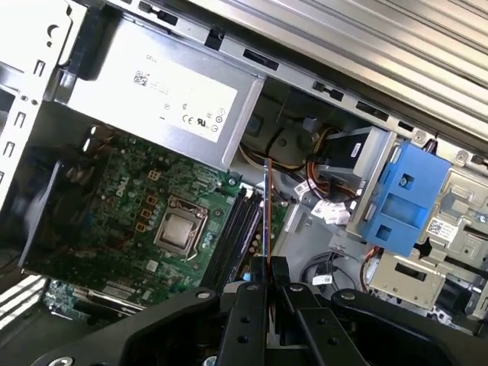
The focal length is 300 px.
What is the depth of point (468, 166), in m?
0.24
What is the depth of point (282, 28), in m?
0.37
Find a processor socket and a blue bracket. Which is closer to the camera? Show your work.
Processor socket: at (184, 220), depth ≈ 37.6 cm
Blue bracket: at (410, 182), depth ≈ 23.6 cm
Comparison: 23.6 < 37.6
Closer to the camera: blue bracket
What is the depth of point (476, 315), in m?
0.25
